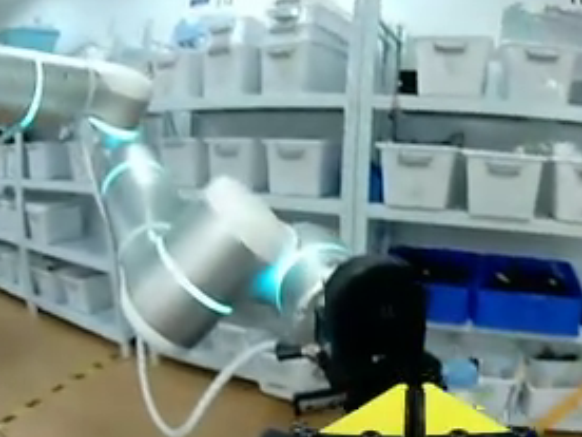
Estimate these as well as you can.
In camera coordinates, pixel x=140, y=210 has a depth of 0.49 metres.
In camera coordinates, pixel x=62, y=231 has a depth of 2.86 metres.
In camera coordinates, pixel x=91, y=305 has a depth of 2.72 metres.
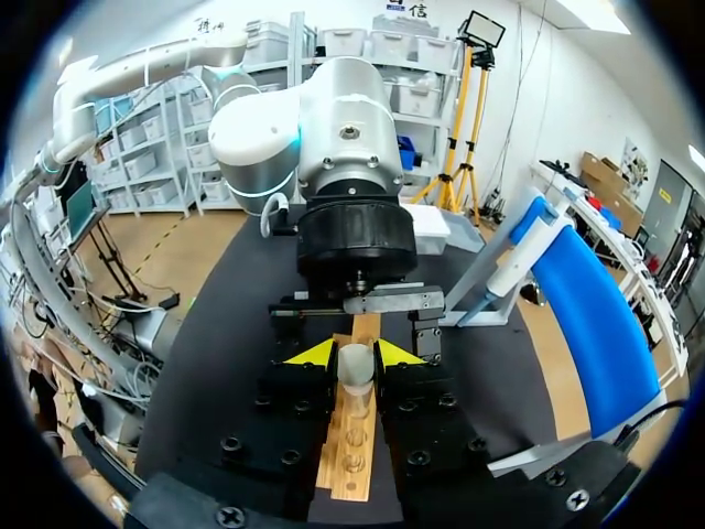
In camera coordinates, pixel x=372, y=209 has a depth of 0.11 metres.
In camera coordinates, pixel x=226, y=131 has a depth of 0.18 metres.
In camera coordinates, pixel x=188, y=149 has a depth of 1.57 metres.
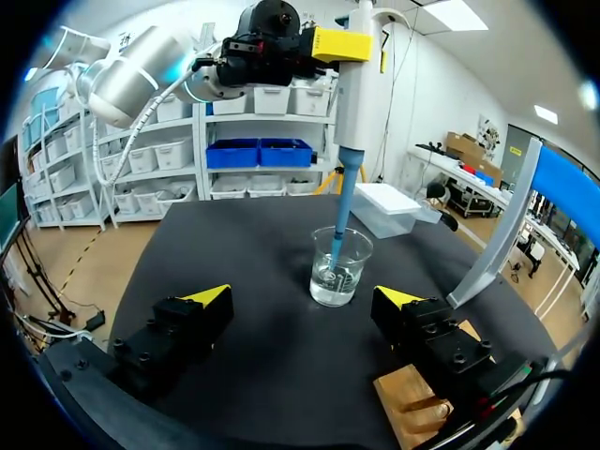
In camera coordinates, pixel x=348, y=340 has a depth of 0.18 metres.
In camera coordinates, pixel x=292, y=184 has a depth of 1.90 metres.
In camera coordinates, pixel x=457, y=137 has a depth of 2.10 metres.
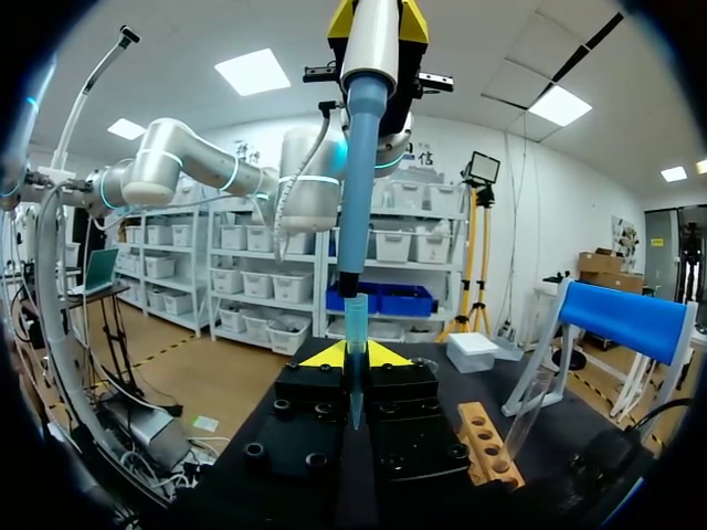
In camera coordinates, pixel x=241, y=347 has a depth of 1.97 metres.
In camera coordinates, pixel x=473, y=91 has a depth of 1.63 metres.
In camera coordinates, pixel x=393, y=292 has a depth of 2.15 metres.
